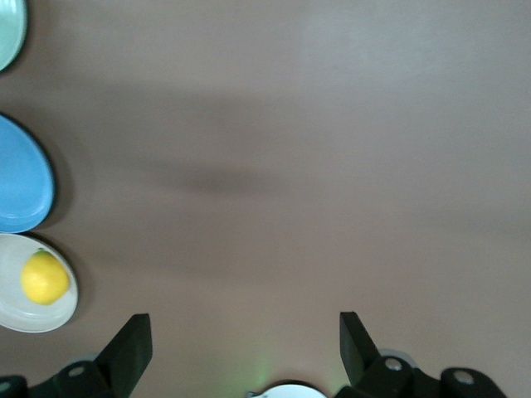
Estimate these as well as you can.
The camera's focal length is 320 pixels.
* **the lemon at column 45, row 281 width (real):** 7 centimetres
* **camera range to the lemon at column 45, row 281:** 50 centimetres
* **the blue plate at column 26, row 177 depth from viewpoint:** 47 centimetres
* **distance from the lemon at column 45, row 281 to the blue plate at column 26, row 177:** 16 centimetres
